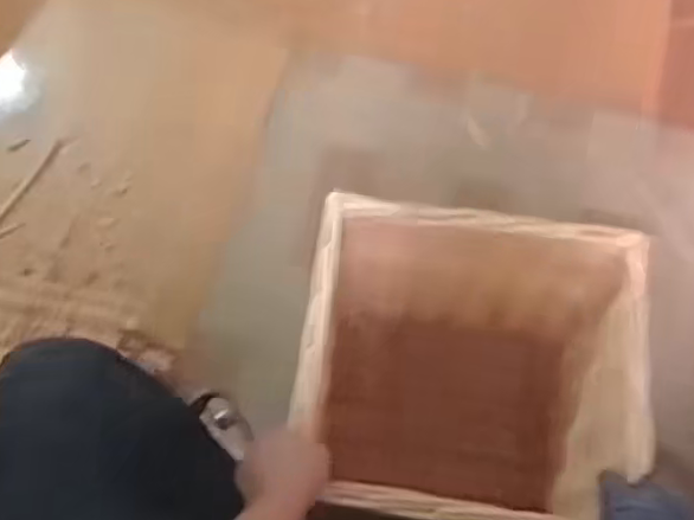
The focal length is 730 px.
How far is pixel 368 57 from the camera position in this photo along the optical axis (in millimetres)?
1177

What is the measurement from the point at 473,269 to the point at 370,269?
4.72 inches

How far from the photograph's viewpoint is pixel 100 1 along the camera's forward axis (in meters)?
1.143

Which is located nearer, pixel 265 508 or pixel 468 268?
pixel 265 508

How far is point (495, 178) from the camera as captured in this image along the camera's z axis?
1.159 meters

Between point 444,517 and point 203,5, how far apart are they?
2.931 feet

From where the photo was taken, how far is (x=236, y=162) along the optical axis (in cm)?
117.5

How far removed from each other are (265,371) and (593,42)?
0.671m

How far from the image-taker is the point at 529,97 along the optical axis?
44.32 inches

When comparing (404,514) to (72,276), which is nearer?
(404,514)

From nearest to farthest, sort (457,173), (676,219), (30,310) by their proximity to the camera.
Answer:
1. (30,310)
2. (676,219)
3. (457,173)

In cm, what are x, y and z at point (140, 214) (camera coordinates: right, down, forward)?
(-30.1, -6.5, 105.9)

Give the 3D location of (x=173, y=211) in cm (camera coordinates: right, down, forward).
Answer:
(-25.6, -7.2, 107.5)

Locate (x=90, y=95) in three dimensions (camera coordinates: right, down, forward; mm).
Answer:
(-397, -255, 1130)

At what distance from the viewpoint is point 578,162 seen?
1.099 meters

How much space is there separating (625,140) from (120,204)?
753 mm

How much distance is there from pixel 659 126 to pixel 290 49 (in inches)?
22.81

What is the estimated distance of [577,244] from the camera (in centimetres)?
73.0

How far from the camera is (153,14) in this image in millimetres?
1150

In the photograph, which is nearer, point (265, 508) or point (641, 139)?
point (265, 508)

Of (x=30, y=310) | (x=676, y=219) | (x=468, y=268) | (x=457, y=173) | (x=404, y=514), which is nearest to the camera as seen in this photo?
(x=404, y=514)

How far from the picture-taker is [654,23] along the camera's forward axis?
107.1cm

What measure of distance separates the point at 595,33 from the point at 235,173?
0.582 m
